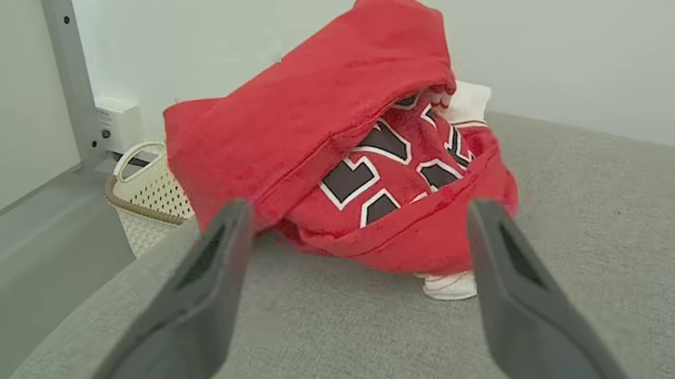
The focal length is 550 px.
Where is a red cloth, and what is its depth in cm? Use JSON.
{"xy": [260, 142], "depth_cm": 27.9}
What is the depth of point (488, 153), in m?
0.325
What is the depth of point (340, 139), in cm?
27.8
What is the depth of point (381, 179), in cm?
28.1
